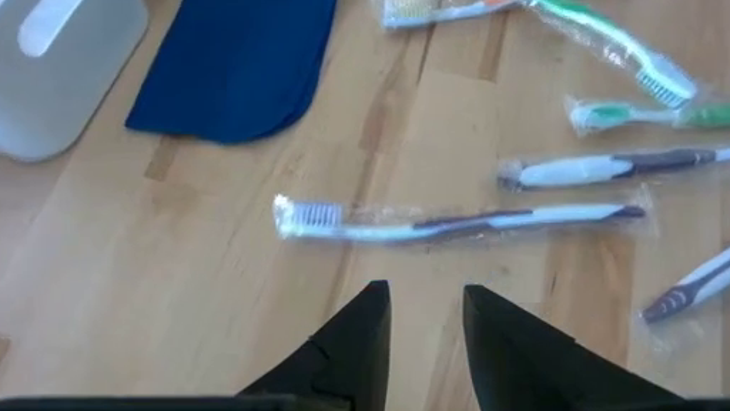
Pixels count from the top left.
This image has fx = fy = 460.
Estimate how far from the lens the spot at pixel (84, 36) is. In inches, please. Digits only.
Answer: 9.8
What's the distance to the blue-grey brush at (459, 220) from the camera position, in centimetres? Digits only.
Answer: 23.8
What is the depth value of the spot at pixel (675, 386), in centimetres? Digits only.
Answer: 20.2
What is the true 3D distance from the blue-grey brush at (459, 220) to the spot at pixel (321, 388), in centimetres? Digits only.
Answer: 18.7
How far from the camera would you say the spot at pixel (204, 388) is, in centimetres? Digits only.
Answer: 21.1
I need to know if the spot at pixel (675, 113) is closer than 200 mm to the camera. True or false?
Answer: False
